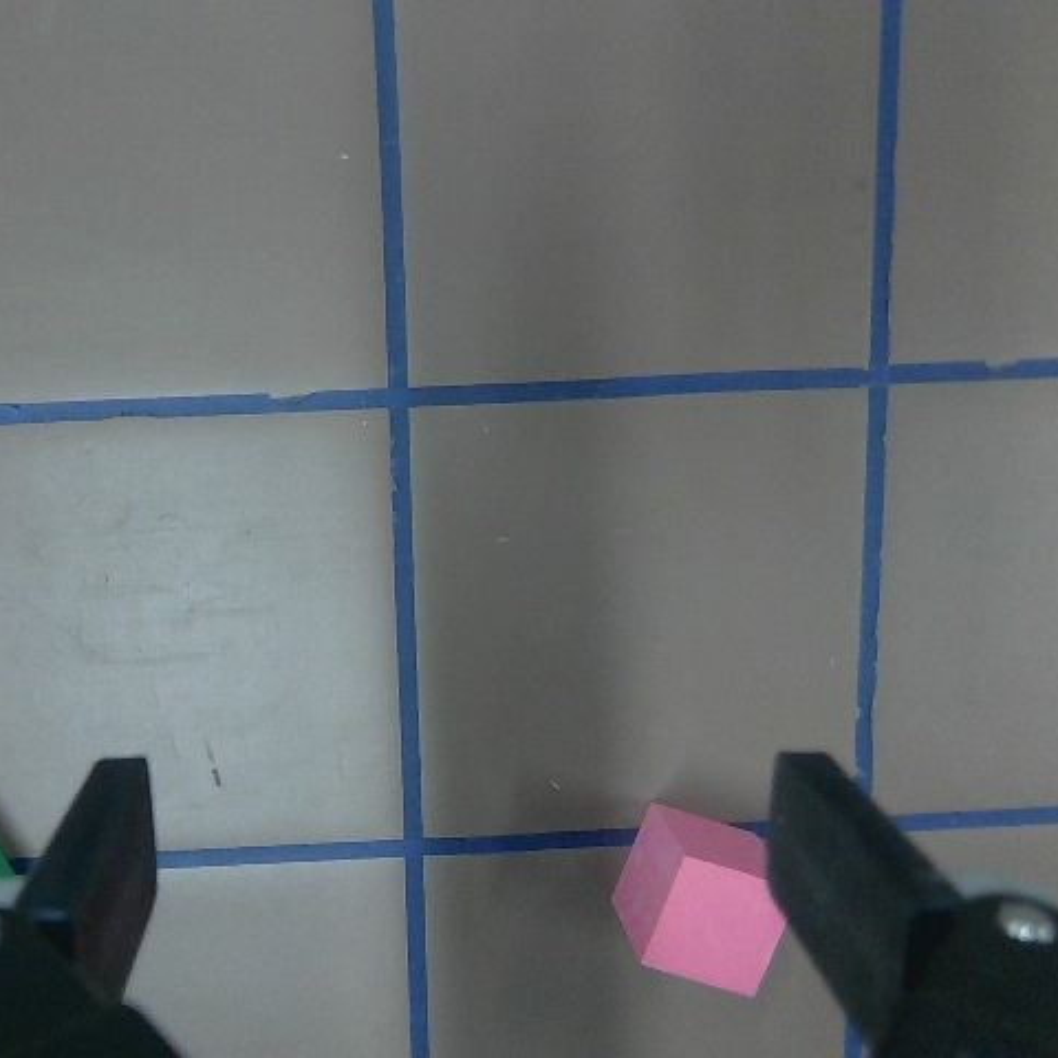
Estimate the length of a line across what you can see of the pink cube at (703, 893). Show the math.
Real size ≈ 7.9 cm
Edge pixels: (678, 975), (726, 824)
Size in pixels = √((726 − 678)² + (975 − 824)²) = 158 px
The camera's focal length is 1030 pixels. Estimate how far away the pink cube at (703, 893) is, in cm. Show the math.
Depth = focal length × real size / size in pixels = 1030 × 7.9 / 158 = 51.5 cm
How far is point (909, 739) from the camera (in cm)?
54.0
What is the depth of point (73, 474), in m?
0.512
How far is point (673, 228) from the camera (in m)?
0.499
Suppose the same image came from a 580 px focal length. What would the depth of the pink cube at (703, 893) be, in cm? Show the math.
Depth = focal length × real size / size in pixels = 580 × 7.9 / 158 = 29.0 cm
